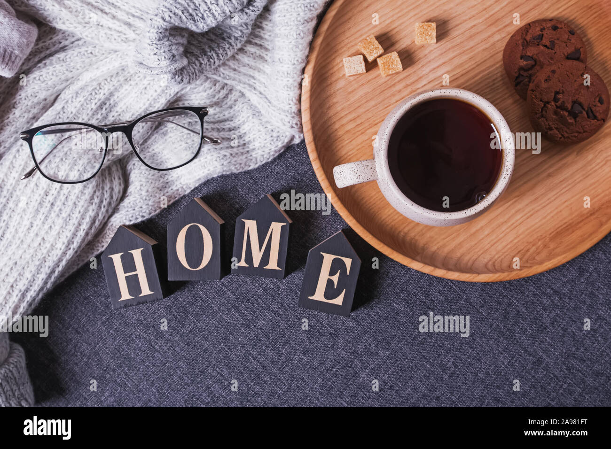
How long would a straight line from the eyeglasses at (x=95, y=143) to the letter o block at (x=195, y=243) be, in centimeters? roughly 11 cm
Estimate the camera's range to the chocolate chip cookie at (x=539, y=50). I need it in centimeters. Its depth is about 41 cm.
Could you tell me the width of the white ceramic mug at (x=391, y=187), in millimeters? My estimate is 84 mm.
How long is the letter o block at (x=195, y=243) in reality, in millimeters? Best guess, 66 mm.
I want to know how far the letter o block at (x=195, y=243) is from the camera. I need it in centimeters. I'd estimate 49 cm.
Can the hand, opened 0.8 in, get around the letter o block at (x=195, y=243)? No
